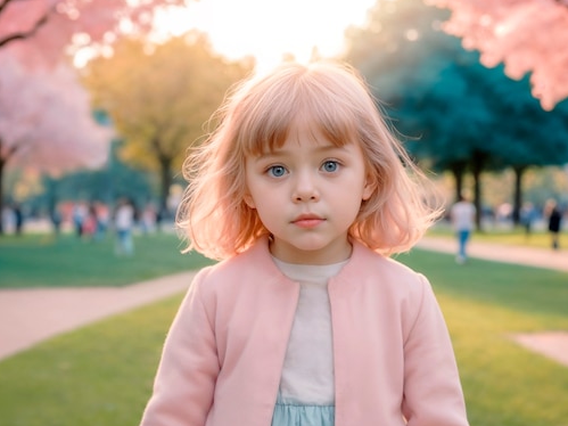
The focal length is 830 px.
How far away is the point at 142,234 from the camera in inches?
1509

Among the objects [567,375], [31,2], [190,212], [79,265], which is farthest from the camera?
[31,2]

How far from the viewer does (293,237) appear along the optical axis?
204cm

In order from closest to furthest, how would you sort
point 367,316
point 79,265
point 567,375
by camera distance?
point 367,316, point 567,375, point 79,265

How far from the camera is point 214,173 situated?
2.27 m

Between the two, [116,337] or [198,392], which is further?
[116,337]

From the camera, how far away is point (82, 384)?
19.9 feet

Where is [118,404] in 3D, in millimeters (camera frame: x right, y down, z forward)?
(-1083, 1259, 5476)

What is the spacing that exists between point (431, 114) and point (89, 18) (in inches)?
935

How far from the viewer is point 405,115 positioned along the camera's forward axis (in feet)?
133

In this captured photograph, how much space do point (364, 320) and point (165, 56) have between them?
48.4 meters

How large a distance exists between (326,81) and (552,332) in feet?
22.8

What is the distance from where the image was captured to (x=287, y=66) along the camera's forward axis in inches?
87.2

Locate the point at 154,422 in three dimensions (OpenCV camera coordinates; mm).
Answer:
(-323, 520, 2076)

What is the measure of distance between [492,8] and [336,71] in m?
19.0

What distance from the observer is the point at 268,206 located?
81.2 inches

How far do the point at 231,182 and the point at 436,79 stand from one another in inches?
1523

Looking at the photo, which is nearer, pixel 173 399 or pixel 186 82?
pixel 173 399

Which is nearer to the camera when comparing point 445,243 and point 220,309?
point 220,309

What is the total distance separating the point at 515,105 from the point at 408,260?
24.2 metres

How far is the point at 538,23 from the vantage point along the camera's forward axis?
20603 mm

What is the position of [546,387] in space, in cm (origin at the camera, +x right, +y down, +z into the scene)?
(187, 124, 594)

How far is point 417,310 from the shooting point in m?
2.09
